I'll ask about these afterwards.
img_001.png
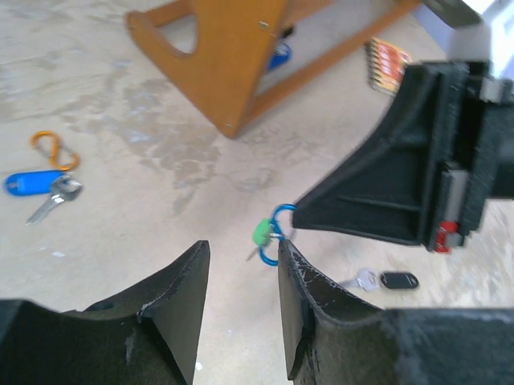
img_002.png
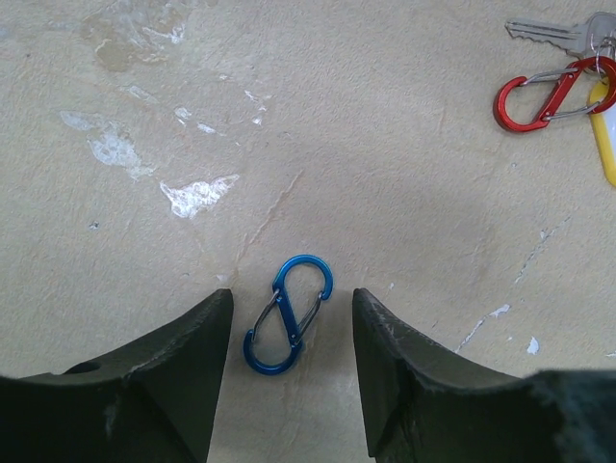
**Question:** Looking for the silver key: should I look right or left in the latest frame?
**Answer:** right

